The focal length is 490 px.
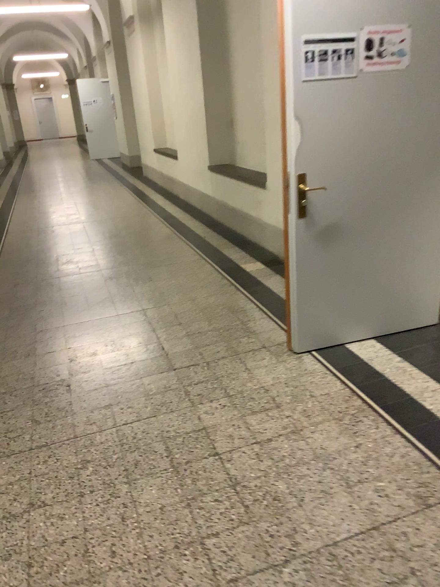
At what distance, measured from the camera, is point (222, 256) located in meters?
4.79

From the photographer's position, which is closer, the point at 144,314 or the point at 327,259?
the point at 327,259

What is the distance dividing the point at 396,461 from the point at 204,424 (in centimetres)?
88

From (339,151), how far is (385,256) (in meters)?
0.70

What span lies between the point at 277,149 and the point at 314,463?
3.12 m

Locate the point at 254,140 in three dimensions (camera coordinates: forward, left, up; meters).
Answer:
(4.86, -0.35, 1.47)

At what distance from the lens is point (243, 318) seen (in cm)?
343

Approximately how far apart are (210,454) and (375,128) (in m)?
1.85

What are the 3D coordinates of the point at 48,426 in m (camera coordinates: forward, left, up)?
(2.44, 0.86, -0.70)

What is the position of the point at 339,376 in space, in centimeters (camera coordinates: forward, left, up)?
(266, -66, -49)

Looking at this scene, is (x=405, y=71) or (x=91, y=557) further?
(x=405, y=71)

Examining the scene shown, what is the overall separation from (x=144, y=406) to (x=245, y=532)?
964 mm

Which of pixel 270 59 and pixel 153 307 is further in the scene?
pixel 270 59

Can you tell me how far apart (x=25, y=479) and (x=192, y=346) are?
4.24 feet

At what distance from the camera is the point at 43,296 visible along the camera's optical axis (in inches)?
163

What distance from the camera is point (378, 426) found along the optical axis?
224 cm

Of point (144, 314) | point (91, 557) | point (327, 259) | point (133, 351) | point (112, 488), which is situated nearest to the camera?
point (91, 557)

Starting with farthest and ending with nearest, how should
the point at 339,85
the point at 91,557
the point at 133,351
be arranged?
the point at 133,351
the point at 339,85
the point at 91,557

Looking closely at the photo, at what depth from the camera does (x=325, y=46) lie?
235 cm

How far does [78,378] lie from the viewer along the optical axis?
2848mm

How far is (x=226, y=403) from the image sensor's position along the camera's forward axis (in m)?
2.51

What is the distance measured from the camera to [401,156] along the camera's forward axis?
2678 millimetres

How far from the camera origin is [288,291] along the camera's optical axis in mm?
2771
